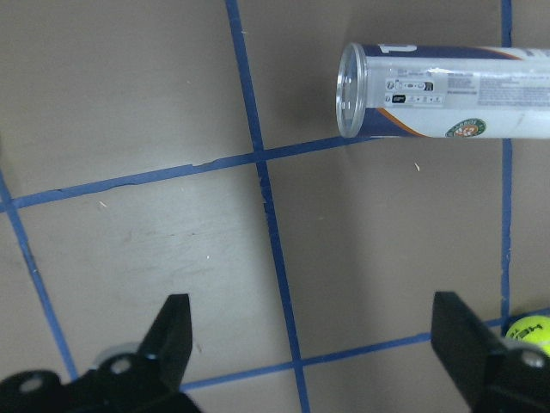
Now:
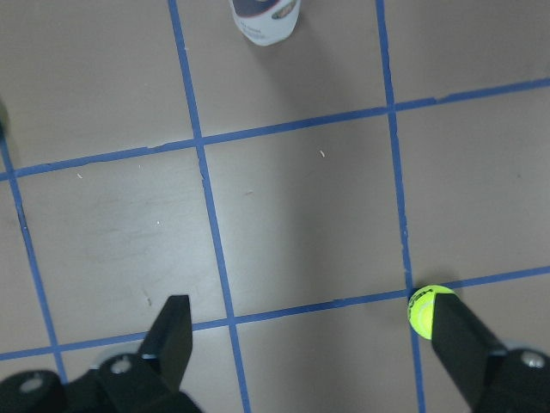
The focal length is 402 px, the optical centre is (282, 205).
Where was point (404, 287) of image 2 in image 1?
[499, 316]
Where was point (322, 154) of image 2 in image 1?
[417, 167]
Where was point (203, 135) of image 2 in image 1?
[265, 148]
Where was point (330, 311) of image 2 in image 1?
[413, 347]
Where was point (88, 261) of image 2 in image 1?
[121, 306]
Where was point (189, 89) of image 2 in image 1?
[247, 87]
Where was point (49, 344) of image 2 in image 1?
hidden
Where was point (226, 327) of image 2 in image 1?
[291, 370]
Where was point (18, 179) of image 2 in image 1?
[20, 210]
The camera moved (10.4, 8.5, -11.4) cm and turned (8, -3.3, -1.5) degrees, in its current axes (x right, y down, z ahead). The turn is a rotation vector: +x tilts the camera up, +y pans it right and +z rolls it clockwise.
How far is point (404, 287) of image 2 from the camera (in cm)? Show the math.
In image 1: (499, 316)
Lens distortion: small
With the camera's turn undone = (499, 316) rotated by (-8, 3.3, 1.5) degrees = (538, 391)
Disparity in x = 538 − 404 = 134 px
Pixels from centre = 538 − 282 = 256 px
Depth = (focal length × move right − pixels from centre × move ahead) ÷ disparity = (402 × 10.4 − 256 × (-11.4)) ÷ 134 = (4180.8 − (-2918.4)) ÷ 134 = 7099.2 ÷ 134 = 53.0 cm
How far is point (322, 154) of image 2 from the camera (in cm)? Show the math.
In image 1: (417, 167)
Lens distortion: small
With the camera's turn undone = (417, 167) rotated by (-8, 3.3, 1.5) degrees = (443, 227)
Disparity in x = 443 − 322 = 121 px
Pixels from centre = 443 − 282 = 161 px
Depth = (focal length × move right − pixels from centre × move ahead) ÷ disparity = (402 × 10.4 − 161 × (-11.4)) ÷ 121 = (4180.8 − (-1835.4)) ÷ 121 = 6016.2 ÷ 121 = 49.7 cm
